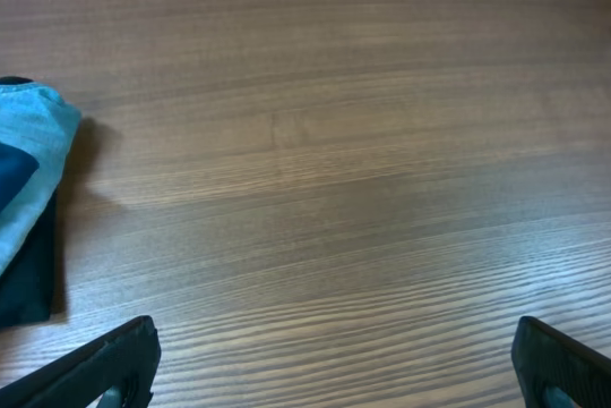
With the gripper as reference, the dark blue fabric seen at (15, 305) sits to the left.
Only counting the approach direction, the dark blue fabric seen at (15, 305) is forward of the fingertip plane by 0.16 meters.
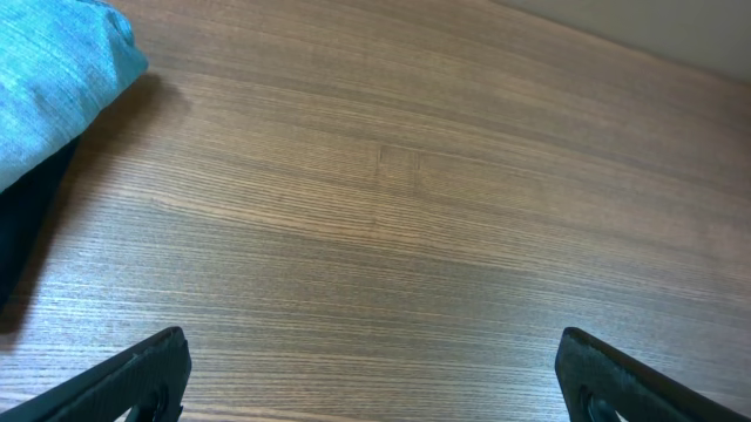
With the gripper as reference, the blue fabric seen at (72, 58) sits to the left.
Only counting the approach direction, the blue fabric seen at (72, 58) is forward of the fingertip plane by 0.18 meters.
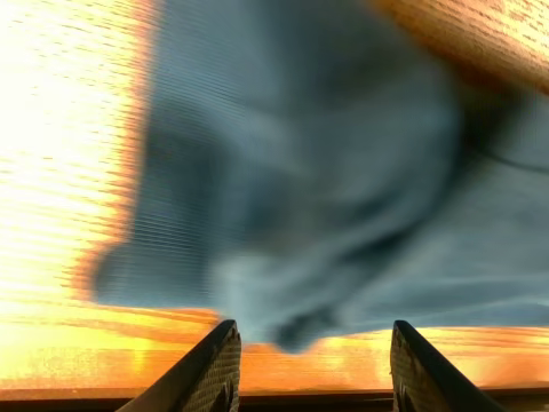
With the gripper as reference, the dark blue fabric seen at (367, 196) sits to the right.
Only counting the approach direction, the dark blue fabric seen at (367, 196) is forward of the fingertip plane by 0.09 meters.
